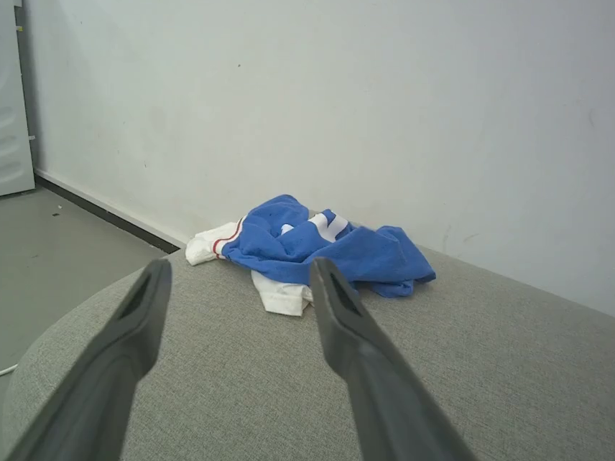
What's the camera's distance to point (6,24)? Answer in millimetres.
958 mm
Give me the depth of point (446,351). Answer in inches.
13.2 in
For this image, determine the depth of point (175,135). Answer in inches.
36.2 in
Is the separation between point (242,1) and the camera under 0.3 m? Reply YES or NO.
NO
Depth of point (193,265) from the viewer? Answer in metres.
0.407 m
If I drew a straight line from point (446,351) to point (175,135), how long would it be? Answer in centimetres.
83.5 cm
